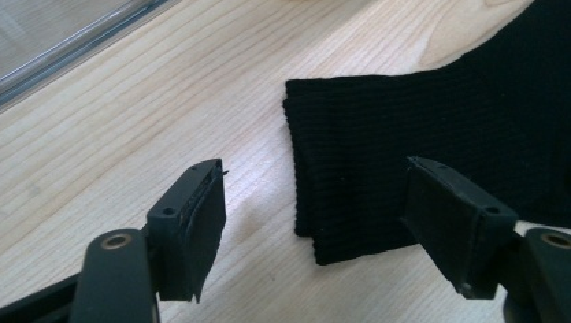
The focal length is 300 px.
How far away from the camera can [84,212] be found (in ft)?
0.44

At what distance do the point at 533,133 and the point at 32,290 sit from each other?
237mm

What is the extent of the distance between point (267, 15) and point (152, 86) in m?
0.07

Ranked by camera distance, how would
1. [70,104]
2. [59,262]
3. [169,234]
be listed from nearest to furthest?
1. [169,234]
2. [59,262]
3. [70,104]

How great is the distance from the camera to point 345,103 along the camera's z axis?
145mm

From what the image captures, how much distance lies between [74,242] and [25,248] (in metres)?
0.02

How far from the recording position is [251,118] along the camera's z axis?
14.6 centimetres

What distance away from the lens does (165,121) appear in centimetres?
14.6

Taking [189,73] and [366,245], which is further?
[189,73]

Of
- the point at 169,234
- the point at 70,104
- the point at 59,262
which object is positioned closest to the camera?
the point at 169,234

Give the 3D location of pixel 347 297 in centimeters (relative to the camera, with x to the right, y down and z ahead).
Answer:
(2.5, 5.6, 12.2)

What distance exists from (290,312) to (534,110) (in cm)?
15.0

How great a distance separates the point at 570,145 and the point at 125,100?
0.22 metres

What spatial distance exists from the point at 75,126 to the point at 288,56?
11.2 cm

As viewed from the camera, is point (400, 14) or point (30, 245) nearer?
point (30, 245)

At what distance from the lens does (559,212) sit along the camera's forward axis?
13.1 cm

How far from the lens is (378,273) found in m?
0.12

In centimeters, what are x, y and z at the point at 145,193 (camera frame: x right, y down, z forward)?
(-6.4, 1.5, 13.6)

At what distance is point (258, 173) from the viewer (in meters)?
0.14

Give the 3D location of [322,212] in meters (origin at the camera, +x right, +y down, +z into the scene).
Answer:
(0.016, 0.022, 0.129)

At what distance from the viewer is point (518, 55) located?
0.15m

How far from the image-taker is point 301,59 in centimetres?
15.5
